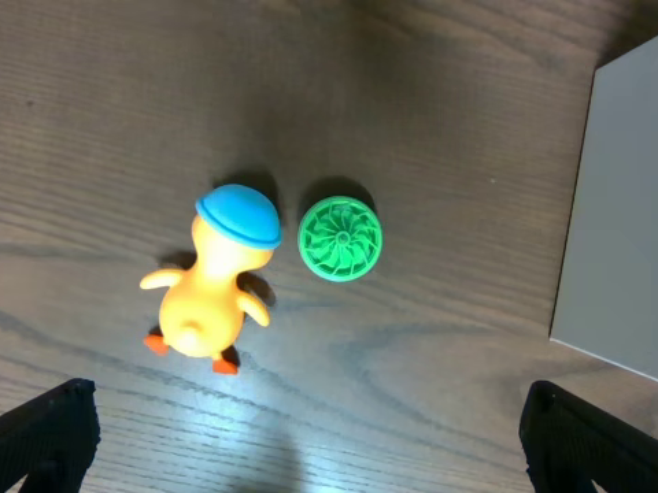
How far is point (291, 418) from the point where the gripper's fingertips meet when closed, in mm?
218

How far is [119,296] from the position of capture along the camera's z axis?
28.4 cm

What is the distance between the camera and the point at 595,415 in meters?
0.078

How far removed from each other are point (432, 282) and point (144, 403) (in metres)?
0.207

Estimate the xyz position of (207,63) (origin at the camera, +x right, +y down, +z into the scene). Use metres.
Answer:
(-0.080, -0.120, 0.286)

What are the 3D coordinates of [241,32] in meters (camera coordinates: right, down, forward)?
(-0.057, -0.141, 0.288)

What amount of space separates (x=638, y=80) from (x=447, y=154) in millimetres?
113

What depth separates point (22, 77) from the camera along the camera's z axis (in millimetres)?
275

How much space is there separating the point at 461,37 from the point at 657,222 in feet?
0.538

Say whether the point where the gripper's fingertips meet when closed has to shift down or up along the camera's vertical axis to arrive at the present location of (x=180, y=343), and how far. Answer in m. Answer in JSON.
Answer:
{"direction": "down", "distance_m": 0.021}

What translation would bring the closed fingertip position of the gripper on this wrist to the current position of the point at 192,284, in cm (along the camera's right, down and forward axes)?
(-7.3, -1.2, 15.9)

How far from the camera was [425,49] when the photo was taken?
299 mm

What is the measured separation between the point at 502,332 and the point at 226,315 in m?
0.185

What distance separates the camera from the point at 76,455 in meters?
0.085

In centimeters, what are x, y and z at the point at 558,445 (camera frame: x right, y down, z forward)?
(4.2, 3.7, 8.3)

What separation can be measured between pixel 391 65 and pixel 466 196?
0.101 m

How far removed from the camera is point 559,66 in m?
0.308

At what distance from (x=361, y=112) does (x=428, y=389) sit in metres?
0.191

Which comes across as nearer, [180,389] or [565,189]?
[180,389]

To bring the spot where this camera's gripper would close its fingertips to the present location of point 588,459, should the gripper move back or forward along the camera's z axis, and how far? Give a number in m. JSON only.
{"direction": "back", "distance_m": 0.020}

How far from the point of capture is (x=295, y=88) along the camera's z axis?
0.958 feet

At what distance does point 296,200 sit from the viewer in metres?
0.293

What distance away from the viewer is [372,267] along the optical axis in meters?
0.299

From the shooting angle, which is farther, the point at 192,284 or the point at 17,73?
the point at 17,73

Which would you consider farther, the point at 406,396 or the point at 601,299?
the point at 406,396
